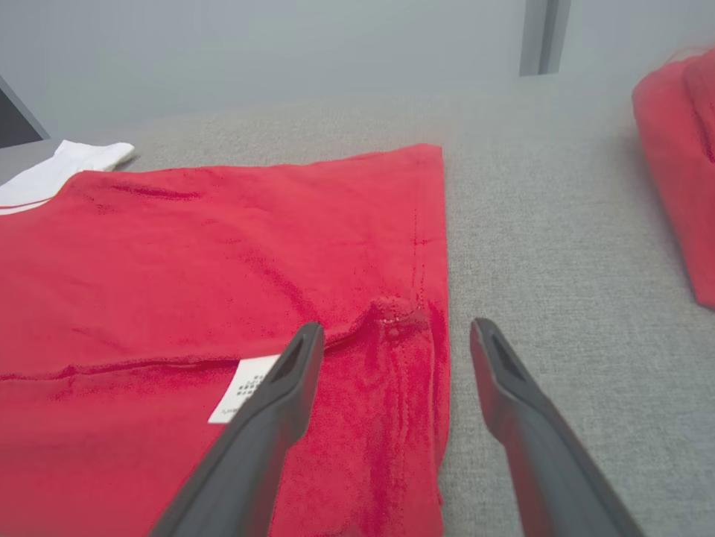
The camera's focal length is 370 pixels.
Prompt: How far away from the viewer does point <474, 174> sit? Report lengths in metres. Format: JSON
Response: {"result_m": 0.239}

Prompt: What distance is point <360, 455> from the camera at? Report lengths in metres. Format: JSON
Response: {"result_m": 0.133}

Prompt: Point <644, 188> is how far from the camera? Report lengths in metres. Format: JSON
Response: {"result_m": 0.204}

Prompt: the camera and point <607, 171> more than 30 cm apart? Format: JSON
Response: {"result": false}

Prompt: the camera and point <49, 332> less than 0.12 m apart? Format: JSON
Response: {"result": false}

